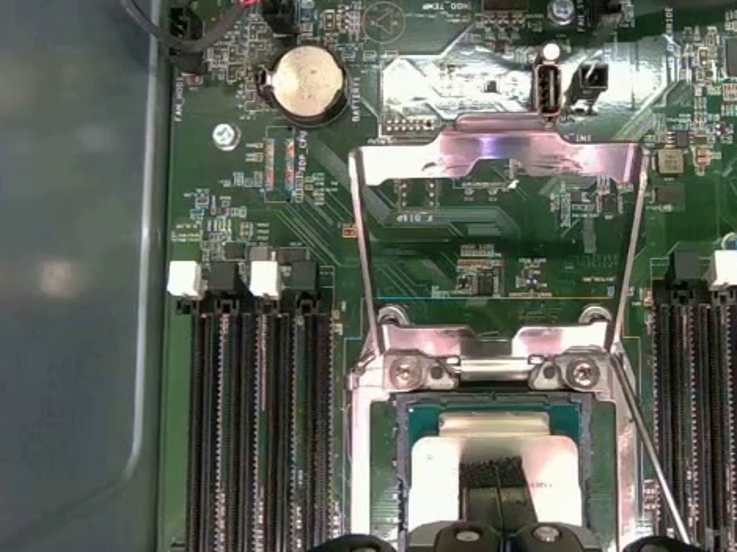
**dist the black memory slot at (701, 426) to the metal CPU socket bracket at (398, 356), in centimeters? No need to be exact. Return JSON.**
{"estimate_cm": 8}

